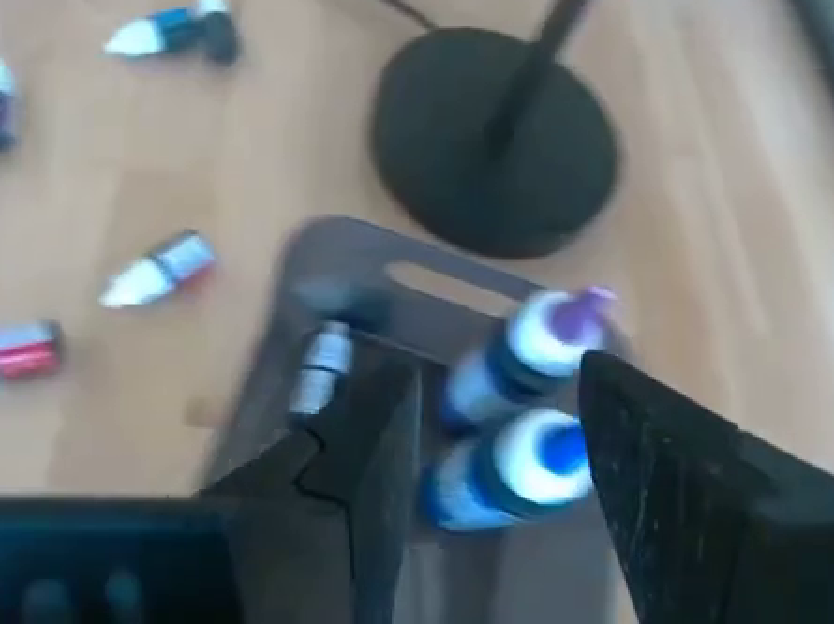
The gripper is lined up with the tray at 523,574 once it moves 2.7 centimetres to the right and 15.6 centimetres down.
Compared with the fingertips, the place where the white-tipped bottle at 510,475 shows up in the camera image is lower.
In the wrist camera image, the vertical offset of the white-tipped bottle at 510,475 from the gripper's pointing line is 6.7 centimetres down.
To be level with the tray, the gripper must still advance 10.9 centimetres.
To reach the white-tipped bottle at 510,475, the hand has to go right.
